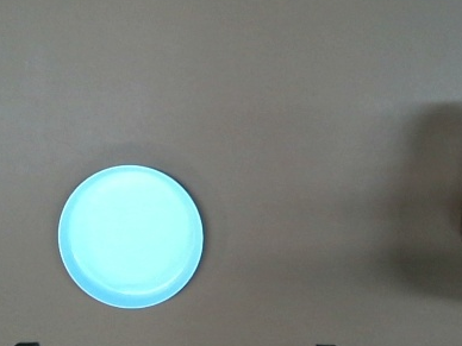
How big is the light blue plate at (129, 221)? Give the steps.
Actual size ≈ 18.5 cm
Edge pixels: (58, 236), (203, 236)
Size in pixels = 203 - 58 = 145 px
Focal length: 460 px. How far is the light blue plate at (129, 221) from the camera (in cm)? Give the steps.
Depth = focal length × actual size / size in pixels = 460 × 18.5 / 145 = 58.7 cm
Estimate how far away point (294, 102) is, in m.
0.59
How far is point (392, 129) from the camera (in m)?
0.59
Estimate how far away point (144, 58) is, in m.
0.59
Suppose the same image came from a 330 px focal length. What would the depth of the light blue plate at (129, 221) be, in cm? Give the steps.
Depth = focal length × actual size / size in pixels = 330 × 18.5 / 145 = 42.1 cm
